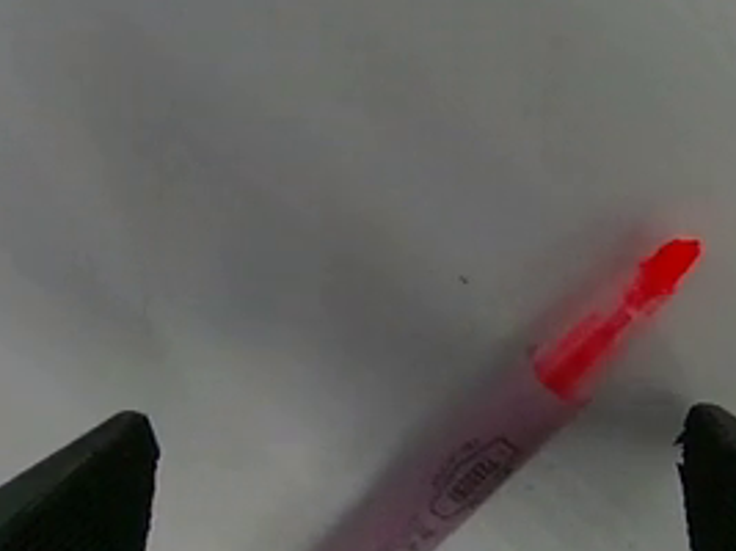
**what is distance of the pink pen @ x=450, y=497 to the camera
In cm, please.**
Close to 15.9 cm.

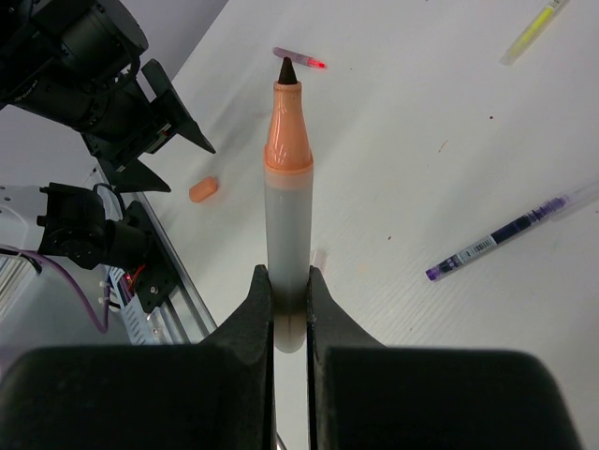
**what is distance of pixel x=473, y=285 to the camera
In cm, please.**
Close to 28.6 cm.

